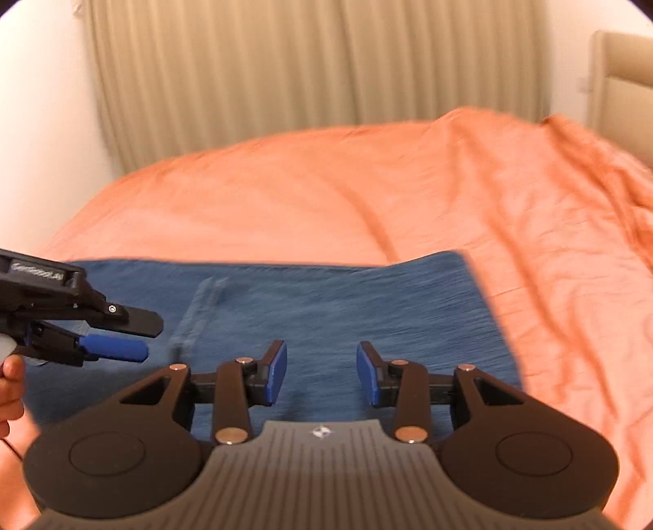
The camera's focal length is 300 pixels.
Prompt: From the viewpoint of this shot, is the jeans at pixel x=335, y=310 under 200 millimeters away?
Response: No

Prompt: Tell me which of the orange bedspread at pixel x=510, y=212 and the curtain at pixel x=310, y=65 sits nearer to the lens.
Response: That's the orange bedspread.

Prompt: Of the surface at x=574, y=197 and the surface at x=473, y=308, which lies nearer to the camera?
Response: The surface at x=473, y=308 is in front.

